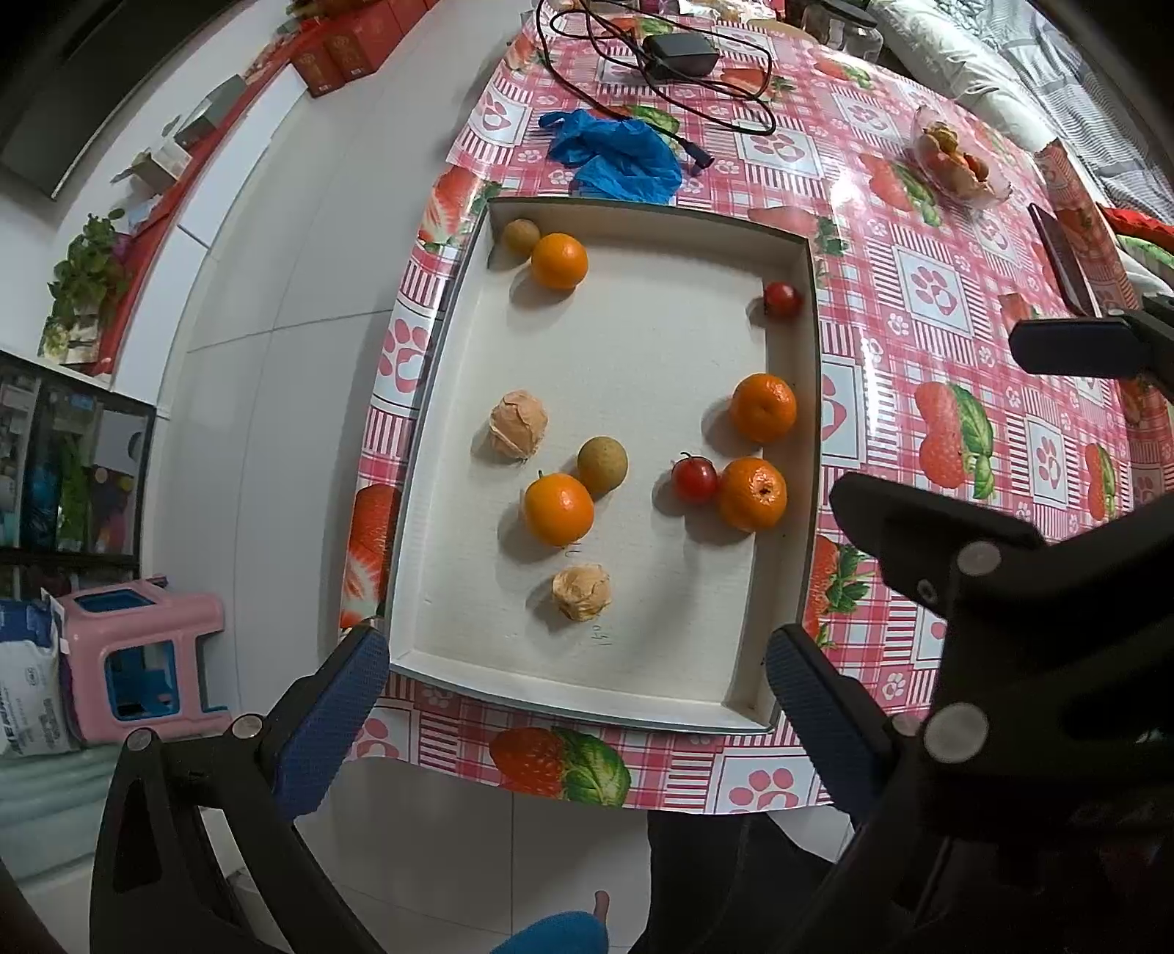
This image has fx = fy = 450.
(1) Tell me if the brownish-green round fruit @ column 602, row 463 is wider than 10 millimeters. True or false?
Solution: True.
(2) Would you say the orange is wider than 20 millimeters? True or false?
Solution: True.
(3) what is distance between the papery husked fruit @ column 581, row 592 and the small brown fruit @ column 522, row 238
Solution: 211 millimeters.
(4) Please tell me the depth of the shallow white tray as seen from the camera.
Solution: 232 millimeters.
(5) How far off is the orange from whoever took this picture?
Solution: 214 millimeters.
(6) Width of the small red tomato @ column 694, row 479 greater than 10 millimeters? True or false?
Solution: True.
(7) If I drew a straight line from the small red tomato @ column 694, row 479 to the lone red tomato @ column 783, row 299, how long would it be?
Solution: 128 millimeters.
